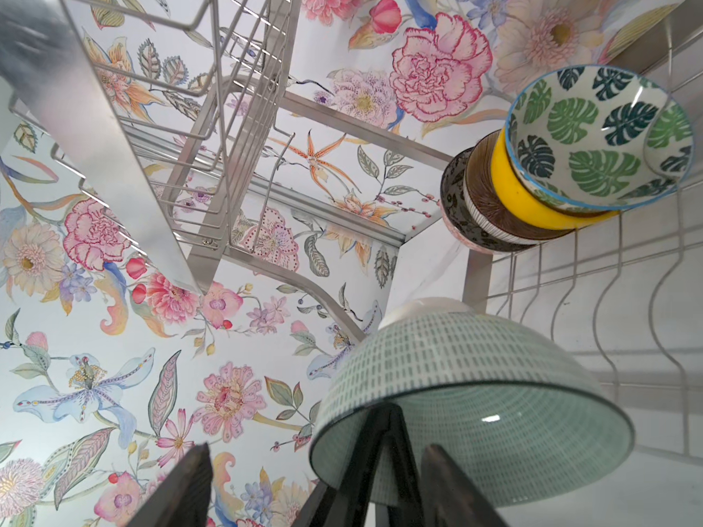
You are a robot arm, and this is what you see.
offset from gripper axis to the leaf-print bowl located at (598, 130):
right 0.238 meters / up 0.052 meters
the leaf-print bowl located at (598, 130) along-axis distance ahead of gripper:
0.251 meters
